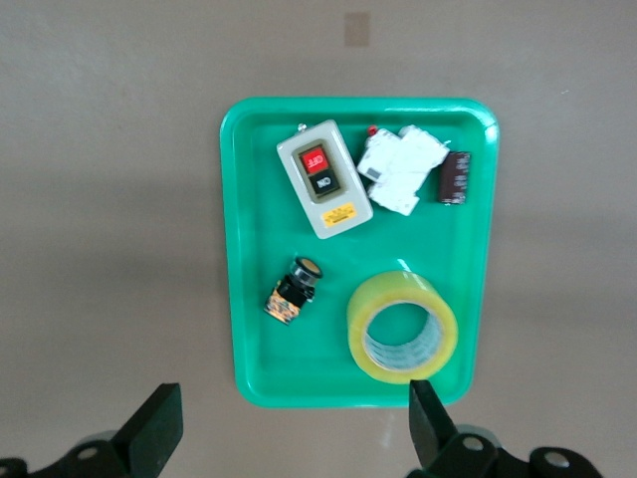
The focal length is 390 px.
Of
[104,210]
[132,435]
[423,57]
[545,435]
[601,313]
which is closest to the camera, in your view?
[132,435]

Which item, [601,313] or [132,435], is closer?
[132,435]

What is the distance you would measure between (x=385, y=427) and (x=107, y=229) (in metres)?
0.399

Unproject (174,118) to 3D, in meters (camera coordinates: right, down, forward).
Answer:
(-0.146, -0.124, 0.381)

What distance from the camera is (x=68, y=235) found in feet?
1.349

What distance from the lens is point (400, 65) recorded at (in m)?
0.369

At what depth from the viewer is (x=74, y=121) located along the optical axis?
0.381 m

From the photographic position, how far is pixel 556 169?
397 millimetres

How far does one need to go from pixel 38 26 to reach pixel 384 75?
1.077ft

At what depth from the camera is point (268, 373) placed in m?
0.451

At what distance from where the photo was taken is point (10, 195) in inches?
15.74

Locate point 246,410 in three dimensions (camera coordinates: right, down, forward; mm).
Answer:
(-92, 205, 471)

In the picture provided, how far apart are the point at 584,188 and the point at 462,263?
14.8cm

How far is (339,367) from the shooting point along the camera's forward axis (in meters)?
0.457

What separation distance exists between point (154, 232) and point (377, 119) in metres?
0.259

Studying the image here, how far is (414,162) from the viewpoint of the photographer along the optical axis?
363 mm
